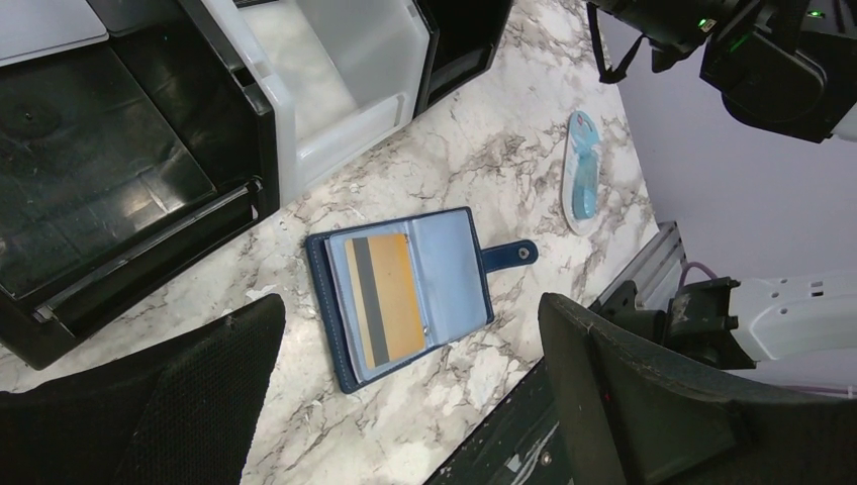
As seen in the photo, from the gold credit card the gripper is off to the right.
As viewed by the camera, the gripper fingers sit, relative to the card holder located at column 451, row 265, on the left.
